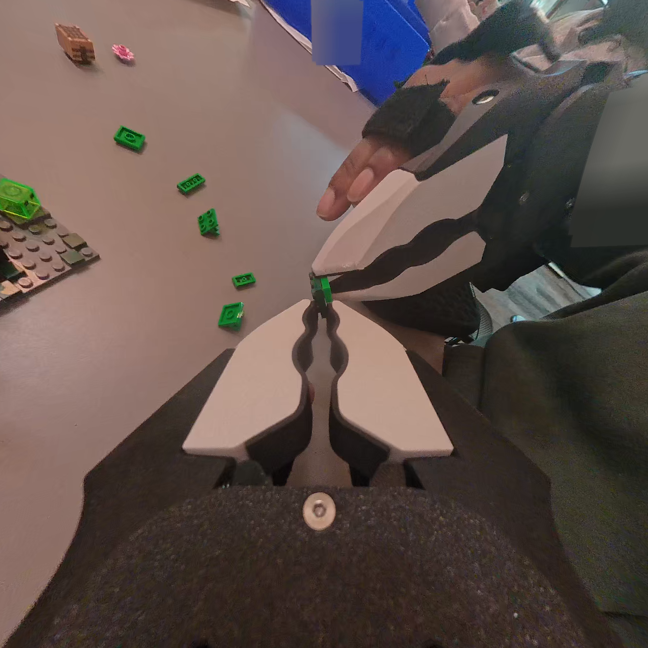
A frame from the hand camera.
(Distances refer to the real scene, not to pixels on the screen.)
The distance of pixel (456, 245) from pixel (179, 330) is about 6.6 in.
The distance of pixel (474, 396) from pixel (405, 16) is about 27.6 in.
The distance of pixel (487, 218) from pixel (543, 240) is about 7.4 in.
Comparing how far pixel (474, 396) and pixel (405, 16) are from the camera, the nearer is pixel (474, 396).
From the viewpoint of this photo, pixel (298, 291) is 9.1 in away.
